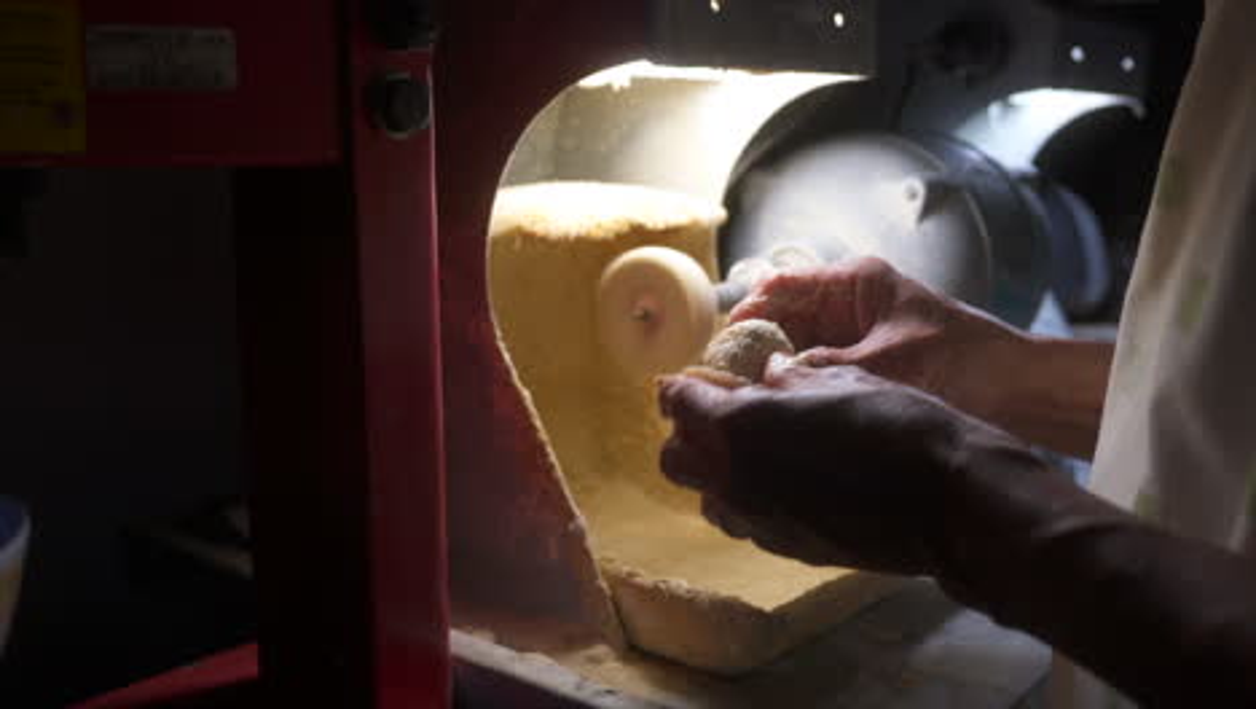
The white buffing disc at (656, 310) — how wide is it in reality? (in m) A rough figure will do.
0.08 m.
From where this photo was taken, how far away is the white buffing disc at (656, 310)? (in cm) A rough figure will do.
120 cm.
